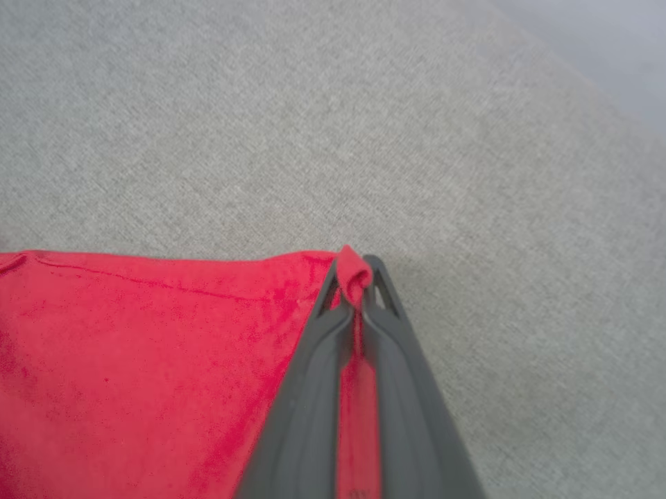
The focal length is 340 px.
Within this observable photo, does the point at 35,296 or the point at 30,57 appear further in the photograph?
the point at 30,57

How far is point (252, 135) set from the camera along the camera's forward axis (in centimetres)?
19.3

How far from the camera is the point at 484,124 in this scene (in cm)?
20.0

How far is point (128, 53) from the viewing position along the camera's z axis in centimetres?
20.3

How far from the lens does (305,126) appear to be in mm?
195

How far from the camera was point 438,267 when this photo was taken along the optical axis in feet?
0.588

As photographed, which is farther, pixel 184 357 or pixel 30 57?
pixel 30 57

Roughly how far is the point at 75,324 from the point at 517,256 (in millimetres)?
232

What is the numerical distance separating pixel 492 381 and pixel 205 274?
0.156 m

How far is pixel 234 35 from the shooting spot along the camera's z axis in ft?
0.677

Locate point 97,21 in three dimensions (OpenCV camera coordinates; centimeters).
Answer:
(-14.6, -14.1, 20.8)

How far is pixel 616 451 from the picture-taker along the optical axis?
164mm

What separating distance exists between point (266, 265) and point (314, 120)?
0.088 m

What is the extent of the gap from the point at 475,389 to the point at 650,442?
10.2 centimetres

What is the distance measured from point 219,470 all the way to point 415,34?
0.267 meters

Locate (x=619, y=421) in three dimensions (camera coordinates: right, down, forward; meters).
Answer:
(0.151, 0.091, 0.167)

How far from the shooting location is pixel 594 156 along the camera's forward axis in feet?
0.656

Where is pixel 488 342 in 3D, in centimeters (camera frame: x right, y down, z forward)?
(8.1, 4.8, 17.2)

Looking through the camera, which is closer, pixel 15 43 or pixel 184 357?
pixel 184 357

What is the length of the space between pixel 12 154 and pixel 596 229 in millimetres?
337

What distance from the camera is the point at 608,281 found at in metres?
0.181
